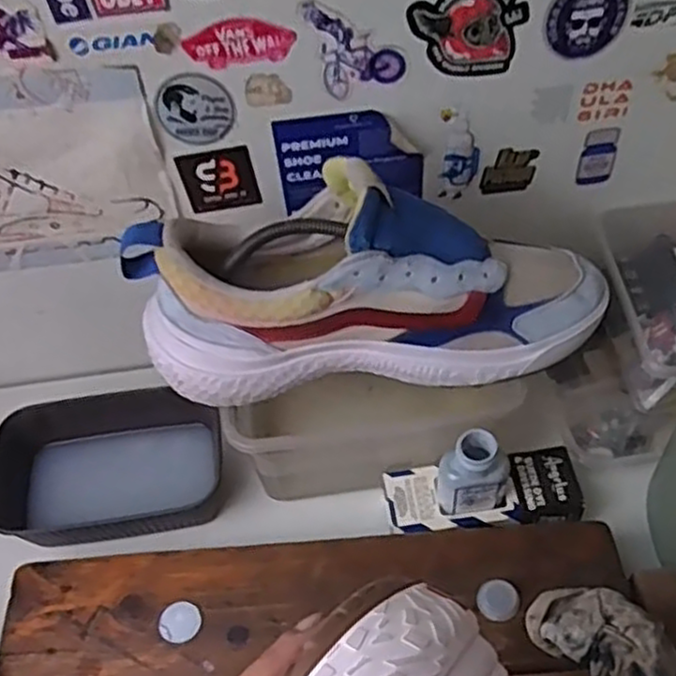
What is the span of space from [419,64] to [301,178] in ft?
0.363

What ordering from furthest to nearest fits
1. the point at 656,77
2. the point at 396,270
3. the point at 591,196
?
the point at 591,196
the point at 656,77
the point at 396,270

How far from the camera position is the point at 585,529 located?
496mm

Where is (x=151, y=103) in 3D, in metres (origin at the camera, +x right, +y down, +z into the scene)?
(-0.112, -0.139, 0.490)

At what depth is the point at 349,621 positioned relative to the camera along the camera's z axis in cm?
21.1

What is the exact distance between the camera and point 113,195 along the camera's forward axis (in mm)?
537

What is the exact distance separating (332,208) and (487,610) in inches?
10.87

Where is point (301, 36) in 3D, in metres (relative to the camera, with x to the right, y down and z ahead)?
(-0.020, -0.173, 0.469)

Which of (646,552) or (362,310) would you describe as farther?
(646,552)

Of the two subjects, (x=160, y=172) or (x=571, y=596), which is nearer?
(x=571, y=596)

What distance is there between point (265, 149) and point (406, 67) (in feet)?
0.347

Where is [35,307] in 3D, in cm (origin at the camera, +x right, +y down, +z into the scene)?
(-25.3, -2.1, 65.4)

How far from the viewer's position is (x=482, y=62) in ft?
1.617

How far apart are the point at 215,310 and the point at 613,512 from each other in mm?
330

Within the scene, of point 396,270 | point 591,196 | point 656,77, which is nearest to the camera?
point 396,270

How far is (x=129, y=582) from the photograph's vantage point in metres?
0.501

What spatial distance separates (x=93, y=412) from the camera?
0.608m

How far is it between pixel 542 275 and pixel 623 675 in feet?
0.839

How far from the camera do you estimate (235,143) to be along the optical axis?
0.520 metres

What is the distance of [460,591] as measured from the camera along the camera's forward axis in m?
0.472

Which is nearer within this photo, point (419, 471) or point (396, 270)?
point (396, 270)

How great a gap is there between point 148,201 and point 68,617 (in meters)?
0.289

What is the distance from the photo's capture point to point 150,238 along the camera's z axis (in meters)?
0.450
